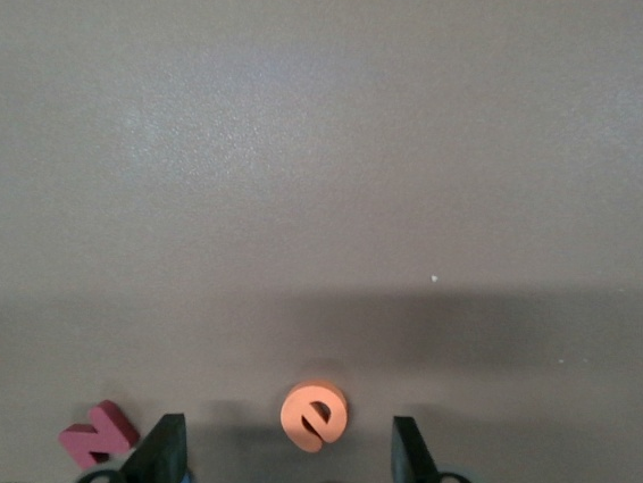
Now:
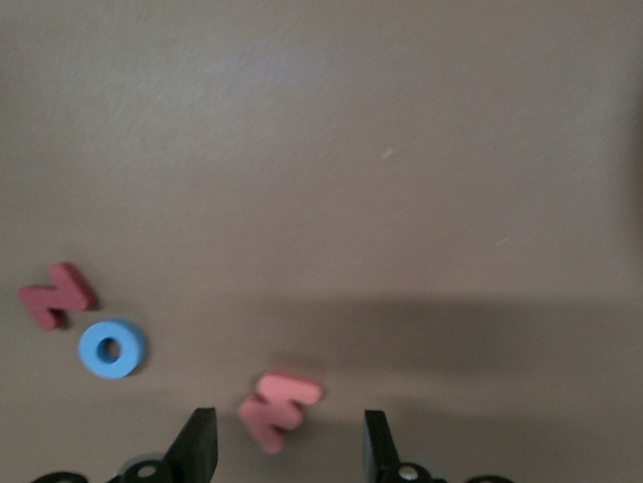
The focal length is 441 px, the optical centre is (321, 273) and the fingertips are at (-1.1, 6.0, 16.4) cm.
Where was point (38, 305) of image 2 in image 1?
[79, 448]
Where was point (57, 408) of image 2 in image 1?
out of view
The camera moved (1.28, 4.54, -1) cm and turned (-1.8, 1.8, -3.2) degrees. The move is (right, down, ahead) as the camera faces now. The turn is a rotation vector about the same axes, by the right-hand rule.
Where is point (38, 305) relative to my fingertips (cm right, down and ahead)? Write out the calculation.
Same point in image 1: (79, 448)
Lens distortion: small
Corrected for the turn = (79, 448) rotated by (1.8, -1.8, 3.2) degrees = (54, 421)
Shift in y = 421 − 305 = 116 px
Pixels from centre = 421 − 273 = 148 px
Depth = (focal length × move down − pixels from centre × move ahead) ÷ shift = (441 × 4.54 − 148 × (-1)) ÷ 116 = (2002.14 − (-148)) ÷ 116 = 2150.14 ÷ 116 = 18.5 cm
Right of the camera = (x − centre x) × depth ÷ focal length = (38 − 321) × 18.5 ÷ 441 = -11.9 cm
Down from the camera = (y − centre y) × depth ÷ focal length = (305 − 273) × 18.5 ÷ 441 = 1.3 cm
From the fingertips = (right, down, depth) − fingertips = (-11.9, 1.3, 18.5) − (-1.1, 6.0, 16.4) = (-10.8, -4.7, 2.1) cm
Would the fingertips close on that exact spot? no
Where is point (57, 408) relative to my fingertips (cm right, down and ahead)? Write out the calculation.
Same point in image 1: out of view, so can't triangulate
Depth ≈ 19.6 cm
Right of the camera ≈ -11.9 cm
Down from the camera ≈ 6.1 cm
From the fingertips = (right, down, depth) − fingertips = (-11.9, 6.1, 19.6) − (-1.1, 6.0, 16.4) = (-10.8, 0.1, 3.2) cm
Would the fingertips close on that exact spot? no
